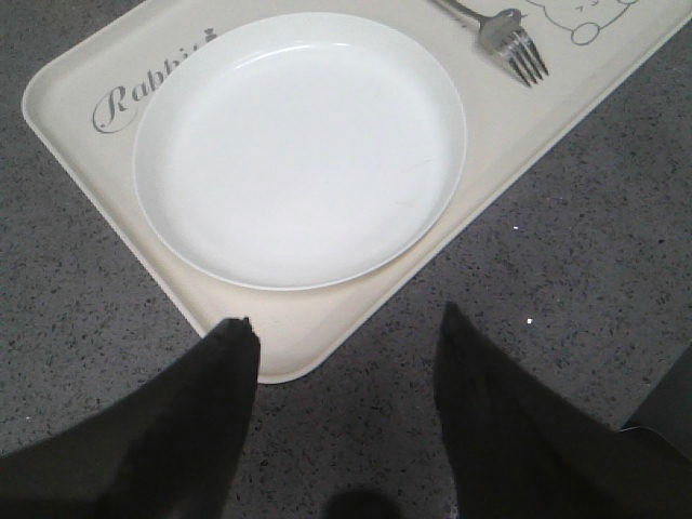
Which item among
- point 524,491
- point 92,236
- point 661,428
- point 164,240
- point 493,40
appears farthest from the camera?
point 493,40

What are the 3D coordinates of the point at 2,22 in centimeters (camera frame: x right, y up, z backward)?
(-25.2, 15.6, -39.0)

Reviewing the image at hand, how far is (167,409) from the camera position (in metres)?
0.078

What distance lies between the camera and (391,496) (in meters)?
0.229

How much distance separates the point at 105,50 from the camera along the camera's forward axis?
0.360 meters

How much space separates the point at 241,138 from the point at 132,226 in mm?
80

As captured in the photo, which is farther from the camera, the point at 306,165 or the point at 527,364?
the point at 306,165

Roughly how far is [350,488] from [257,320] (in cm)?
8.9

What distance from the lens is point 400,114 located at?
0.313m

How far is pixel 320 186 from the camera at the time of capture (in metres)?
0.298

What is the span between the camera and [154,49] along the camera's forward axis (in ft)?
1.180

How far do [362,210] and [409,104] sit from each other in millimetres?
74

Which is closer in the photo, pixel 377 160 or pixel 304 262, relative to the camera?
pixel 304 262

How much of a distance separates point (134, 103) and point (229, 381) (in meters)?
0.287

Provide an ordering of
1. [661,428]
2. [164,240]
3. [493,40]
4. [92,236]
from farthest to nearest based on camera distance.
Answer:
1. [493,40]
2. [92,236]
3. [164,240]
4. [661,428]

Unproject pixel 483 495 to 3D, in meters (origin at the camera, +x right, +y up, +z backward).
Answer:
(0.024, -0.045, -0.093)

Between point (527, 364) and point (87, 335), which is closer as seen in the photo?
point (527, 364)

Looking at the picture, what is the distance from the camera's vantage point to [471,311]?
0.861 ft

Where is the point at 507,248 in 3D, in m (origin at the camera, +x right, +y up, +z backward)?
(0.083, -0.007, -0.276)

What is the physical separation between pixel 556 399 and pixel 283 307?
197 mm

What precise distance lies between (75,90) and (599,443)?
36.9cm

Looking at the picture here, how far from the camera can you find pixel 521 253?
0.274 m

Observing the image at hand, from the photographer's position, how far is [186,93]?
0.323m
